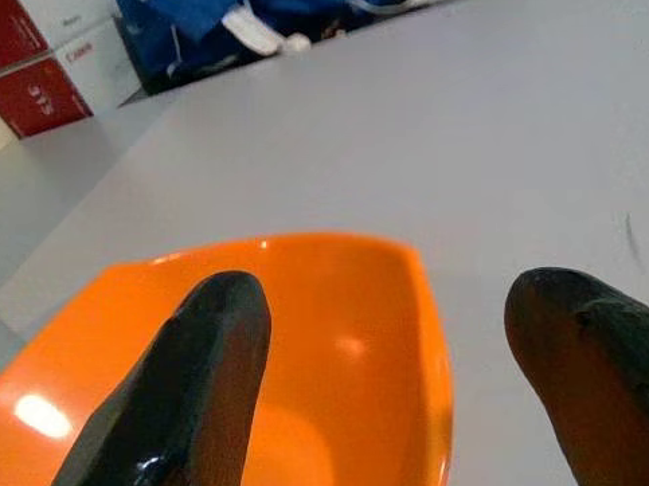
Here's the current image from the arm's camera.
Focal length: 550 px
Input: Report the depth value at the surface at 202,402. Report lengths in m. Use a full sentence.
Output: Looking through the camera, the surface at 202,402 is about 0.064m away.
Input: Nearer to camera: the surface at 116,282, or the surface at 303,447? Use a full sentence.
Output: Between the surface at 303,447 and the surface at 116,282, the nearer to the camera turns out to be the surface at 303,447.
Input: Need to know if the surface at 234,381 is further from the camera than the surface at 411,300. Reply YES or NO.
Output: NO
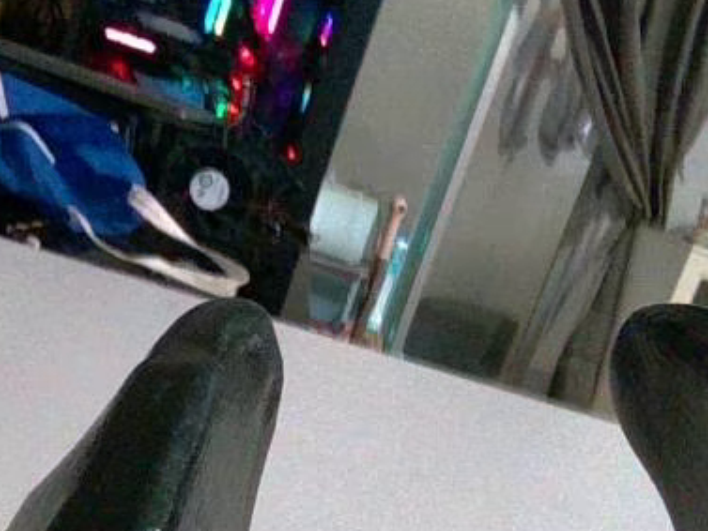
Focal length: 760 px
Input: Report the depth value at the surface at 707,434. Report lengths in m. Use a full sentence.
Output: Looking through the camera, the surface at 707,434 is about 0.078m away.
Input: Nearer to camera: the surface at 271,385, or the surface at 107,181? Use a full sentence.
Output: Between the surface at 107,181 and the surface at 271,385, the nearer to the camera turns out to be the surface at 271,385.
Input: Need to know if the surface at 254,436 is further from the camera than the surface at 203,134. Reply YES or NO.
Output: NO
